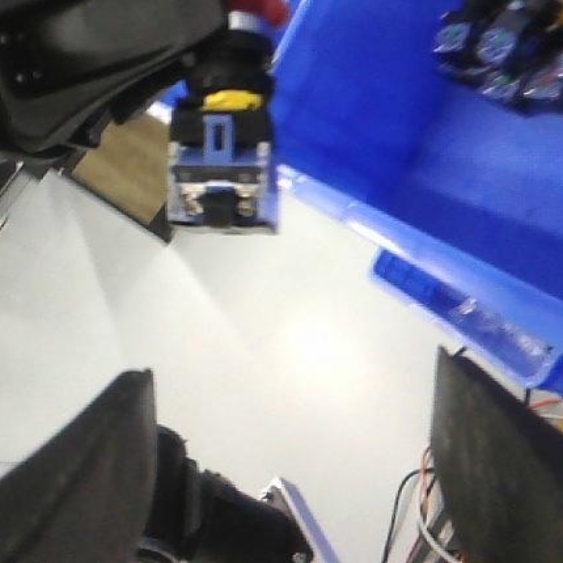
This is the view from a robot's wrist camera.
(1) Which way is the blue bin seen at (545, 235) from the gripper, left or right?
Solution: right
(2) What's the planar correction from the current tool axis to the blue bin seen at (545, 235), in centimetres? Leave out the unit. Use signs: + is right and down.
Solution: 17.3, 8.3
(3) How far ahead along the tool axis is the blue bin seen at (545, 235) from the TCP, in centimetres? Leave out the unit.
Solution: 31.3
